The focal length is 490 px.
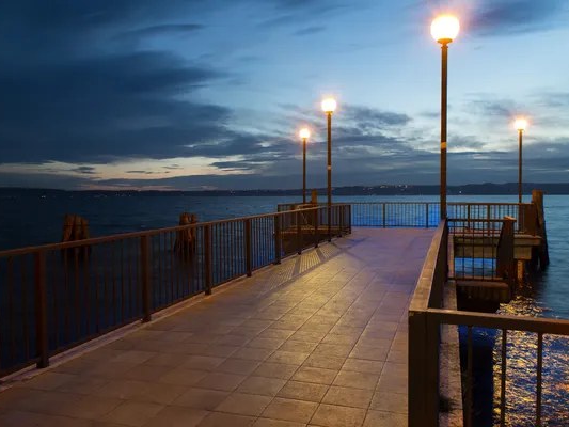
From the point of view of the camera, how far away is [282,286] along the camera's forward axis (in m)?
8.34

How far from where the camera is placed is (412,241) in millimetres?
15382

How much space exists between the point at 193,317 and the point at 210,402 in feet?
8.74

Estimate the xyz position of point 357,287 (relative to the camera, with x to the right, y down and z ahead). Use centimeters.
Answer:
(122, 125, 817)

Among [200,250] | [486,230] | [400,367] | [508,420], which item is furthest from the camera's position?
[200,250]

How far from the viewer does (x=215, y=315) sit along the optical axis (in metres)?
6.43

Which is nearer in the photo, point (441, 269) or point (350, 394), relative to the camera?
point (350, 394)

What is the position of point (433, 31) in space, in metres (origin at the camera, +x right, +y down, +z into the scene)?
(2.76, -3.35, 8.97)

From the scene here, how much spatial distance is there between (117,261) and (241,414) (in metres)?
32.2

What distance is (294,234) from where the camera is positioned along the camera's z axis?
16.5m

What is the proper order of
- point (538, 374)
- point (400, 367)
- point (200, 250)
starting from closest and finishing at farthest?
point (538, 374), point (400, 367), point (200, 250)

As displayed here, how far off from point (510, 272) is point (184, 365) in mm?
8499

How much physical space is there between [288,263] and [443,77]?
508 cm

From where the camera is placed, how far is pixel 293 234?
1628 centimetres

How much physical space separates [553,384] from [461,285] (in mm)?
2561

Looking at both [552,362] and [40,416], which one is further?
[552,362]

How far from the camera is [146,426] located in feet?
11.1

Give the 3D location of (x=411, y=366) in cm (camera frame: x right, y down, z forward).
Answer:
(59, 72, 228)

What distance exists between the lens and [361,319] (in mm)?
6149

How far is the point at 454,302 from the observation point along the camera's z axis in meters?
7.45

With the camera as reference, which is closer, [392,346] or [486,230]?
[392,346]

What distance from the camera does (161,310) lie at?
6.66 metres

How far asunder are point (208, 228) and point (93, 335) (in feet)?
8.43
